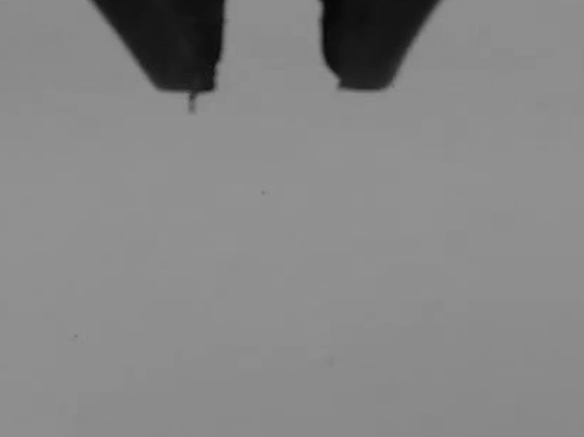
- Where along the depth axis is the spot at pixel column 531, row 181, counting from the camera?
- 37.7 centimeters.
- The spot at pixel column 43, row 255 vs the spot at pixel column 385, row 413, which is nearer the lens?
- The spot at pixel column 43, row 255.
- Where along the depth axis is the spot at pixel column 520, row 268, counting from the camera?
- 40.7 centimeters.
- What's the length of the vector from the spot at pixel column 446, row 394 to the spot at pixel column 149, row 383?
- 10.6 centimeters.
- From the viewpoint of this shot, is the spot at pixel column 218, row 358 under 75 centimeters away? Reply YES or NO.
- YES.
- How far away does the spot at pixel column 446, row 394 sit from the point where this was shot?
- 45.4 centimeters.
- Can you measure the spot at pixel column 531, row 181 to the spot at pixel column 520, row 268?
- 4.0 centimeters.
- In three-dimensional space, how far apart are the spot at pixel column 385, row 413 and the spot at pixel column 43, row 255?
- 14.7 centimeters.
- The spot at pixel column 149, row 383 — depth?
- 42.8 centimeters.
